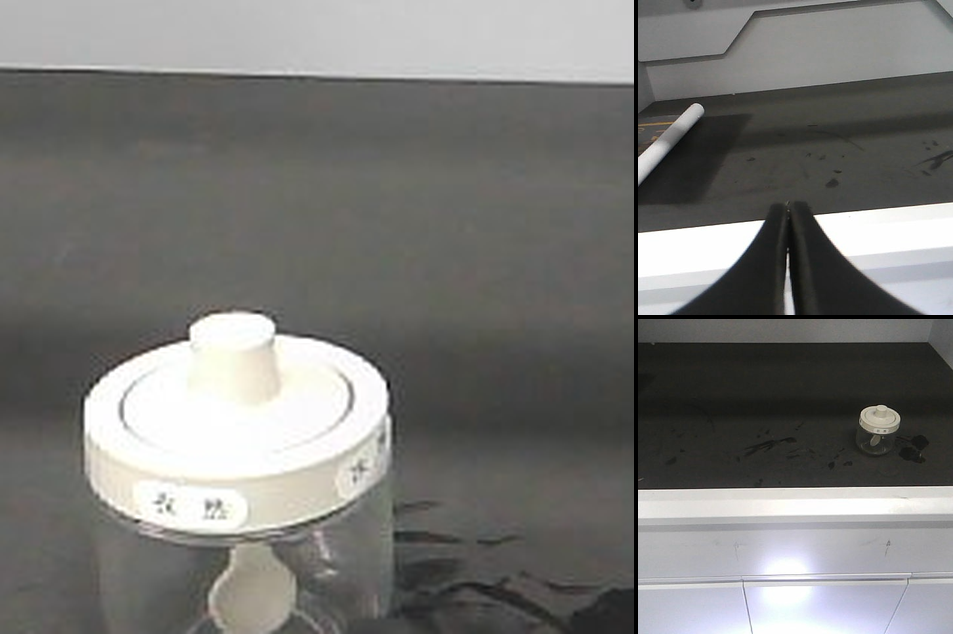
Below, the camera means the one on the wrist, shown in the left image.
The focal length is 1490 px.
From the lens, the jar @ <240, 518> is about 36 centimetres away.
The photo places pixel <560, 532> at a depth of 47 centimetres.
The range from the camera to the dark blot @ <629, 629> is 43 centimetres.
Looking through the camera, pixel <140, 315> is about 64 centimetres away.
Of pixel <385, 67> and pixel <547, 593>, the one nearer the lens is pixel <547, 593>.
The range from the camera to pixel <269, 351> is 38 centimetres.
